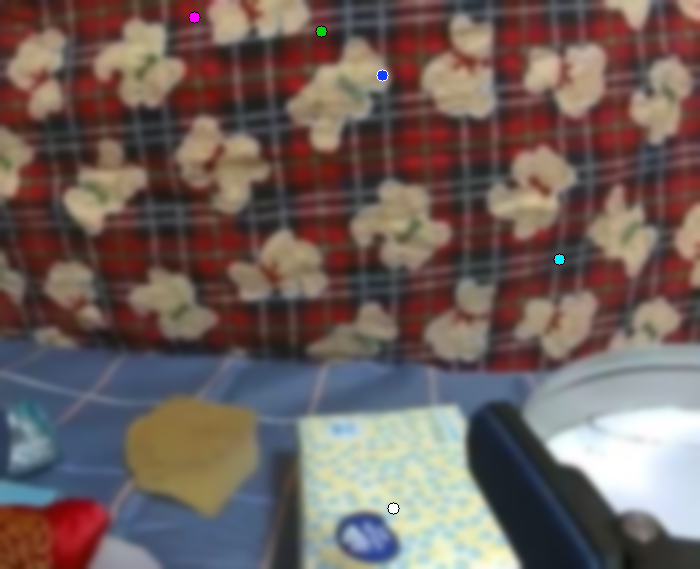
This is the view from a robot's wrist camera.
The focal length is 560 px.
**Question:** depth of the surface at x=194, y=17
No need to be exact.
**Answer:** 37 cm

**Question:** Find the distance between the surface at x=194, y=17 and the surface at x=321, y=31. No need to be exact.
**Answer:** 10 cm

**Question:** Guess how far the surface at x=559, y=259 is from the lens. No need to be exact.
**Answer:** 45 cm

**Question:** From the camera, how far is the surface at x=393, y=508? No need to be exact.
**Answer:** 22 cm

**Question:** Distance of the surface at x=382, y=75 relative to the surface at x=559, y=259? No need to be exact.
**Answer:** 21 cm

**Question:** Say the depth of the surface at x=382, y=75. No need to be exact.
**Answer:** 39 cm

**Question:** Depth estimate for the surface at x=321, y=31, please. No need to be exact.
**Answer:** 37 cm

